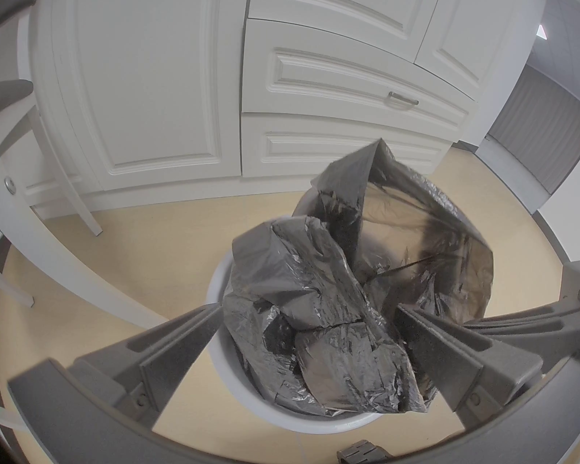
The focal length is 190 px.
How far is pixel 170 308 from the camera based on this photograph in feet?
1.17

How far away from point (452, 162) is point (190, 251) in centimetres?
171.9

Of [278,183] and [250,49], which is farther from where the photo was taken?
[278,183]

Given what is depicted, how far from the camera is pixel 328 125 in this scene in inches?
16.31

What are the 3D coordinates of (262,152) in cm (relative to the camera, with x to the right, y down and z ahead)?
(-7.0, -19.9, 44.7)

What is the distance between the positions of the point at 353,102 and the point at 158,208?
0.60 m

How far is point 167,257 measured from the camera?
42.1 cm

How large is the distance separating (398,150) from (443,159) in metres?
0.97

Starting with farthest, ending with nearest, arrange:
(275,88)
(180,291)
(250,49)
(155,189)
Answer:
(155,189) > (180,291) > (275,88) > (250,49)

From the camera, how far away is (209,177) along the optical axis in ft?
1.54

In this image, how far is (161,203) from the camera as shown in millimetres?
505

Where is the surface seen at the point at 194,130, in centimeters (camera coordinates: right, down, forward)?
(-21.2, -21.7, 35.4)

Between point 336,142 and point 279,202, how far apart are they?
24.3 cm

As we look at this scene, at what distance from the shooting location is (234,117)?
13.94 inches

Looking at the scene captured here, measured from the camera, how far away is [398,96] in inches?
13.82

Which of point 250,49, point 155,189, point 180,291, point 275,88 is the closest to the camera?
point 250,49

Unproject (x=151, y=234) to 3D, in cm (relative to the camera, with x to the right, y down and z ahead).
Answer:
(-37.3, 1.4, 44.7)

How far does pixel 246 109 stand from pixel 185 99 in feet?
0.42

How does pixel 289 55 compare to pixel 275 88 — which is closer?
pixel 289 55

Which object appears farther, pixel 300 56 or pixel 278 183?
pixel 278 183

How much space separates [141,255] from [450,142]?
1.09 meters

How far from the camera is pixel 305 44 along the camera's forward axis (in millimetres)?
248

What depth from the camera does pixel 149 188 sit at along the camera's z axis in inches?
17.56
